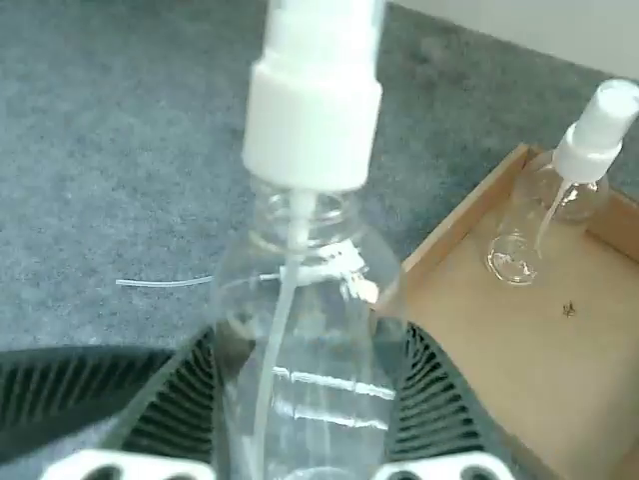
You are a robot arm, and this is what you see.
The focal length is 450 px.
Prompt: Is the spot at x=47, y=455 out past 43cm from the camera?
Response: no

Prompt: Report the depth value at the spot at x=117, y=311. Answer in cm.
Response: 29.8

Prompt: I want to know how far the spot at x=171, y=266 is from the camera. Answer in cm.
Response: 31.1

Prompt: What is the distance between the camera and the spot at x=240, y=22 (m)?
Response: 0.438

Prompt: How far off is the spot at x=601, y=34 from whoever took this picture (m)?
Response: 0.345

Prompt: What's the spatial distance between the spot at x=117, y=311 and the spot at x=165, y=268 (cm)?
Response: 4.0

